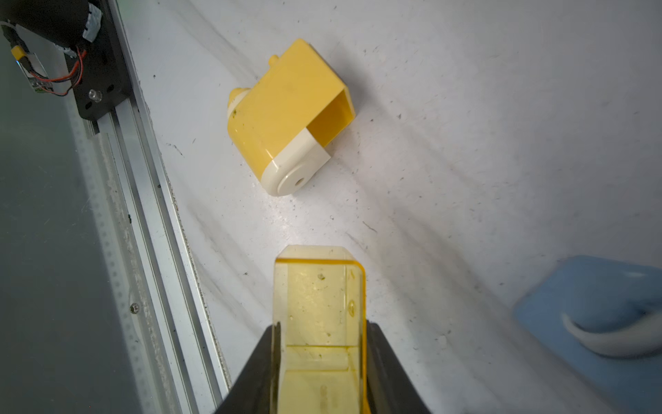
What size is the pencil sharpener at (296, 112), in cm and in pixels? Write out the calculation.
Physical size ≈ 8.0 cm
Opposite edges: (244, 158), (338, 76)
Apparent size = √((338 - 244)² + (158 - 76)²) = 125 px
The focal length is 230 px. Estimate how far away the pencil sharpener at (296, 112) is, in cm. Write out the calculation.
Distance from the camera = focal length × physical size / apparent size = 230 × 8.0 / 125 = 14.7 cm
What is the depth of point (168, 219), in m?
0.232
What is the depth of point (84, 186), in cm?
25.8
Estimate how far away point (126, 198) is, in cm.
24.7
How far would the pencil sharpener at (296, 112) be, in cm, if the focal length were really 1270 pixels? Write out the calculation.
Distance from the camera = focal length × physical size / apparent size = 1270 × 8.0 / 125 = 81.3 cm
